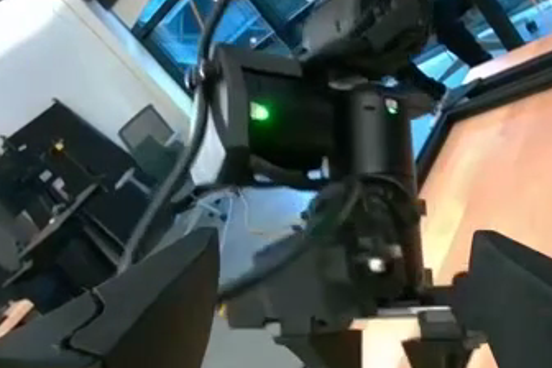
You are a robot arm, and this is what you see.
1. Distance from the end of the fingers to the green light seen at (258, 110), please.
That's about 16.0 cm.
